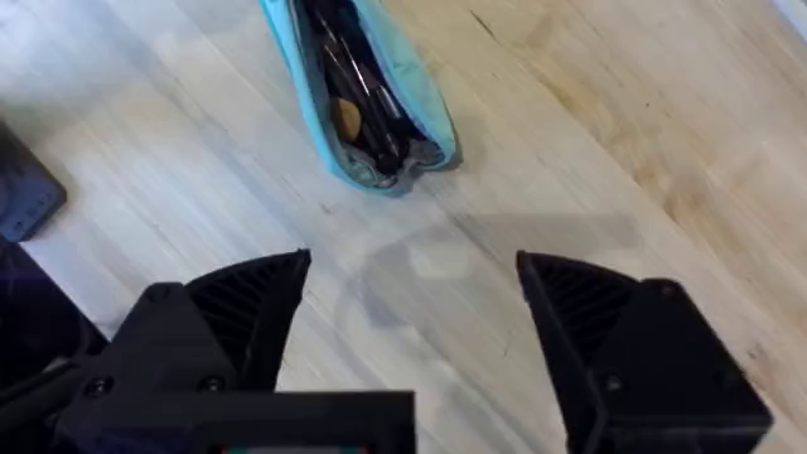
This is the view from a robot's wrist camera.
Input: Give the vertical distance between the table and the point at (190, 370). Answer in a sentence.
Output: It's 321 millimeters up.
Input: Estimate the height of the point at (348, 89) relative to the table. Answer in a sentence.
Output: It's 36 millimeters up.
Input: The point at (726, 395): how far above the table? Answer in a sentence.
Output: Its height is 325 millimeters.
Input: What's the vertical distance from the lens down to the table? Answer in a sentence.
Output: It's 408 millimeters up.
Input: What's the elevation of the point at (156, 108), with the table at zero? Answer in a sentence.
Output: It's 0 millimeters up.
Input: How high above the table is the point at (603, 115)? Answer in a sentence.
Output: It's 0 millimeters up.
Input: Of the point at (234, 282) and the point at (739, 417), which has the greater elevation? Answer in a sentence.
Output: The point at (739, 417) is higher.
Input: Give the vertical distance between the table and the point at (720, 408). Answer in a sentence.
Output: Its height is 327 millimeters.
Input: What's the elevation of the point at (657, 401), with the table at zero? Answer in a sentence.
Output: Its height is 326 millimeters.
